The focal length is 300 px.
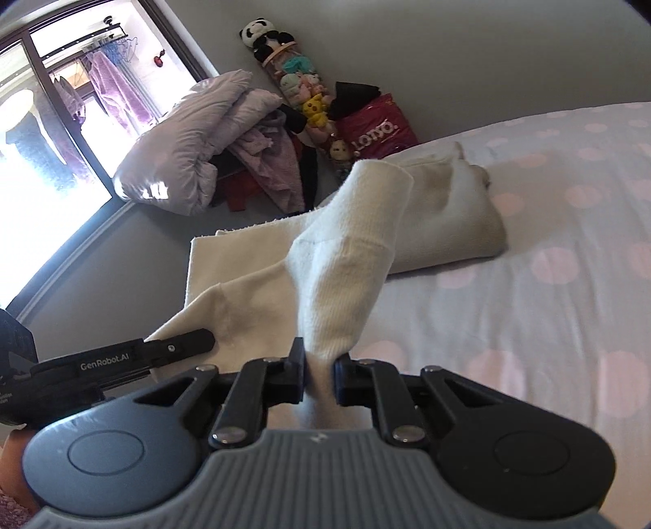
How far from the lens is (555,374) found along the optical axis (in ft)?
0.760

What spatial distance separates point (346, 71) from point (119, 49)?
2012 mm

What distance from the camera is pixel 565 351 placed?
0.241m

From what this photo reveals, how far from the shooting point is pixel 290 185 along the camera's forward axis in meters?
1.489

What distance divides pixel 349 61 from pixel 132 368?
1.943m

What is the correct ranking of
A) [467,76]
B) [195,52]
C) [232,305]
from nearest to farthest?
[232,305]
[467,76]
[195,52]

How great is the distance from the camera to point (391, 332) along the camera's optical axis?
41.5 cm

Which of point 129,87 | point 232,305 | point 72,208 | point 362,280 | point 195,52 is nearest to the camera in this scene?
point 362,280

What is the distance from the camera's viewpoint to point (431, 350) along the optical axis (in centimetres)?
35.4

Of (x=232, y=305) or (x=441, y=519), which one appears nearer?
(x=441, y=519)

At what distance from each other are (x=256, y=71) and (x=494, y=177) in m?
1.688

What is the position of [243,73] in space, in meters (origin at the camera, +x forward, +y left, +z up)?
(1.248, 0.392, 1.002)

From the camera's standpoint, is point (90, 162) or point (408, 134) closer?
point (90, 162)

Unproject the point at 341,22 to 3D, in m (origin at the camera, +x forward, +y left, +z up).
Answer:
(1.354, -0.123, 1.498)

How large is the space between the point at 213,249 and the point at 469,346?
0.299 metres

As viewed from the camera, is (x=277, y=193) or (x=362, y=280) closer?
(x=362, y=280)

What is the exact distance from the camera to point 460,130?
1477 millimetres

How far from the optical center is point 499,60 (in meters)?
1.078

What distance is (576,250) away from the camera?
12.26 inches

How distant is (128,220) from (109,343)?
53.3cm

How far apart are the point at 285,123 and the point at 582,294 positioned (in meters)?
1.587

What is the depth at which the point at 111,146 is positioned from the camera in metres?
1.787

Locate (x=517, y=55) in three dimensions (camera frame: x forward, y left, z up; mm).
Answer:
(999, -1003, 1116)
